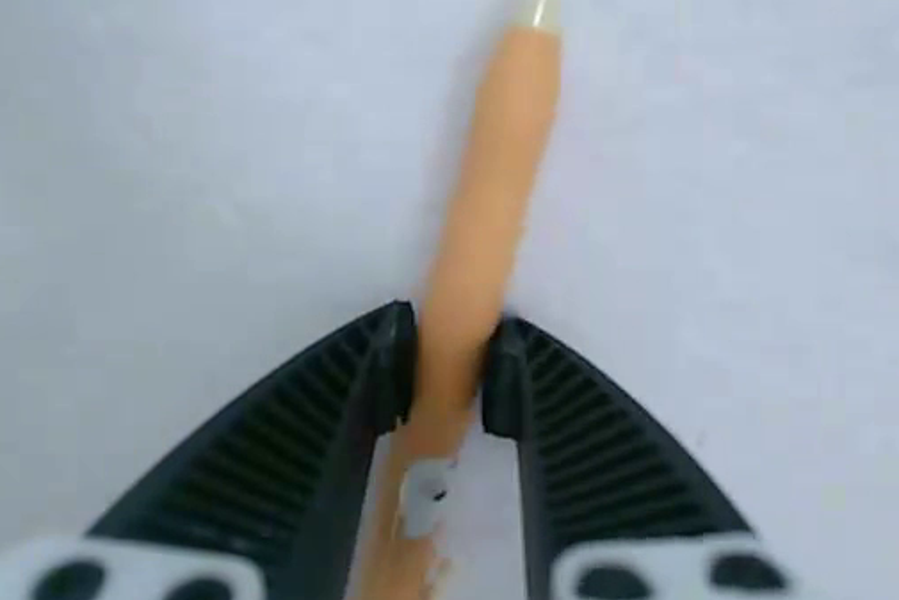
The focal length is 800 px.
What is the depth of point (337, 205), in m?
0.14
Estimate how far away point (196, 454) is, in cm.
9.4
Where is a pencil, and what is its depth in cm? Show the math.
Position in the image: (515, 100)
Opposite edges: (424, 301), (497, 319)
Apparent span = √((497 − 424)² + (319 − 301)²) = 75 px
Real span ≈ 1.2 cm
Distance = focal length × real span / apparent span = 800 × 1.2 / 75 = 12.8 cm
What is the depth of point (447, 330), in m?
0.13
